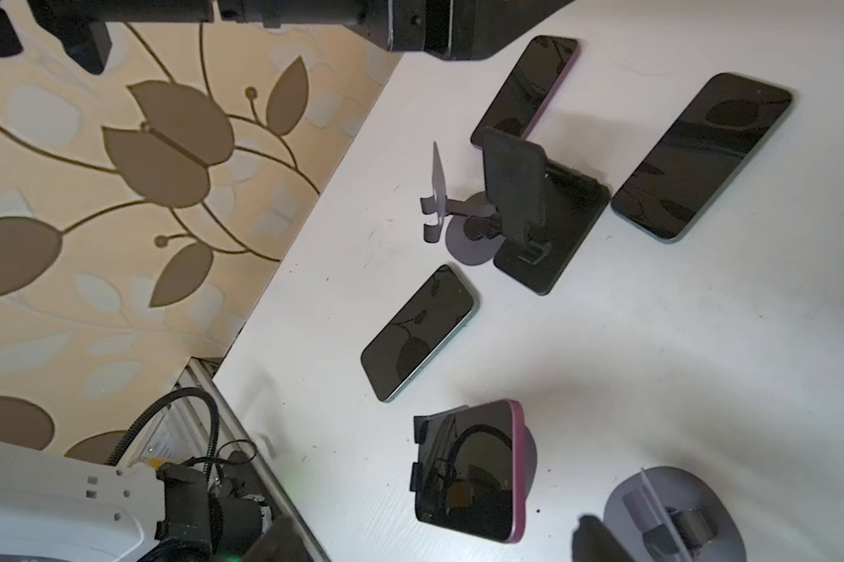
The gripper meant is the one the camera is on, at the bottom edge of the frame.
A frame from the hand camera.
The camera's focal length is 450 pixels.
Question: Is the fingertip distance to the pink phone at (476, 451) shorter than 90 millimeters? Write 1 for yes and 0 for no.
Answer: 0

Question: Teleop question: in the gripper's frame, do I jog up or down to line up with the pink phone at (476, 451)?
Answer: down

